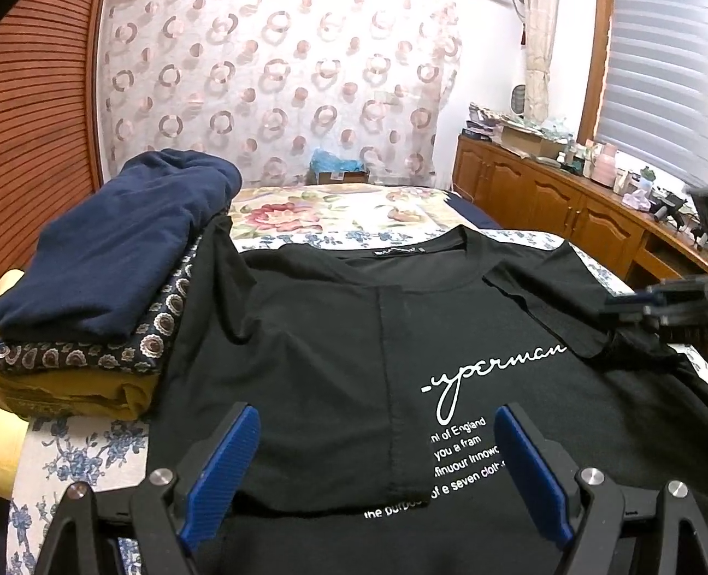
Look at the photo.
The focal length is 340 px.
Q: Compute the depth of pixel column 477, row 325 in camera coordinates.
A: Roughly 10.5 inches.
Q: Guess how far pixel column 632, row 237 is from the lens.
A: Roughly 39.8 inches.
Q: Is pixel column 355, row 348 in excess of 5.6 inches from the lens? Write 1 for yes and 0 for no.
A: 1
Q: Guess how far pixel column 626, row 265 is from the lens.
A: Roughly 41.6 inches.
Q: Could you work out the distance between pixel column 432, row 439 and pixel column 104, row 373?
A: Roughly 7.6 inches.
Q: Given pixel column 104, row 373 and pixel column 305, row 98, return the one farther from the camera.
A: Pixel column 305, row 98.
Q: Pixel column 355, row 348 to pixel column 632, row 237, how far?
A: Roughly 54.9 inches.
Q: Report the point-to-point distance between pixel column 477, row 325 and pixel column 626, row 265.
A: Roughly 51.0 inches.
